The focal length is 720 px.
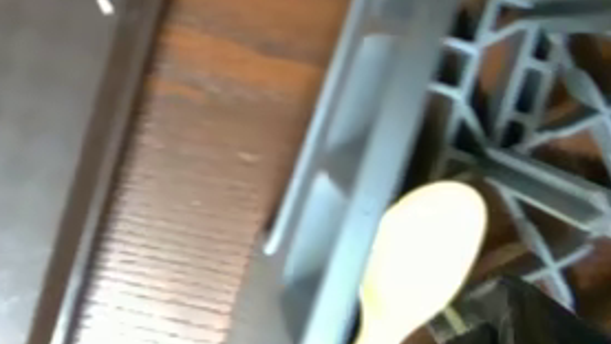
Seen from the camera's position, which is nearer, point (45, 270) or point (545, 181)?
point (545, 181)

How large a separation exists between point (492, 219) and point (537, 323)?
183 millimetres

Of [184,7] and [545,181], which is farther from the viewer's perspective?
[184,7]

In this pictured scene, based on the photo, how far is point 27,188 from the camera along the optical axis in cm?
25.5

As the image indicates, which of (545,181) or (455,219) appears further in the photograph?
(455,219)

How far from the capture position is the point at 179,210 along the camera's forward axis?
263 mm

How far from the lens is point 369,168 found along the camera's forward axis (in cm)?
16.4

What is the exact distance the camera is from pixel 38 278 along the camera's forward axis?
0.261 m

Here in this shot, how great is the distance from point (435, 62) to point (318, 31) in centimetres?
10.1

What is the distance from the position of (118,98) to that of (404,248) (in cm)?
11.1

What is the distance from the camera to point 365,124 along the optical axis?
6.74 inches

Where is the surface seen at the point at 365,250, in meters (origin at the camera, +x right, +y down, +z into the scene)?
(0.013, 0.017, 0.168)

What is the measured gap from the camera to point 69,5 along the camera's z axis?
244 millimetres

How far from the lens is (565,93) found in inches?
9.99

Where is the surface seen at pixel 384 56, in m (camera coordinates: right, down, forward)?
(0.019, -0.028, 0.173)

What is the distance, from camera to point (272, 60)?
25.7 cm

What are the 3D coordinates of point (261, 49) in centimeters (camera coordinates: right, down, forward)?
(-1.6, -4.4, 25.6)

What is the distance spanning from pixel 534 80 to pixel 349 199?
11.5cm

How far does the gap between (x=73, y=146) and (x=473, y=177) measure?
0.458 ft

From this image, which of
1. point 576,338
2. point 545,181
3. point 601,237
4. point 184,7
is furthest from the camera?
point 601,237

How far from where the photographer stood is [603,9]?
19.7 cm

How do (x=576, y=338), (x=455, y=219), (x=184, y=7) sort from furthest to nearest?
(x=184, y=7) → (x=455, y=219) → (x=576, y=338)
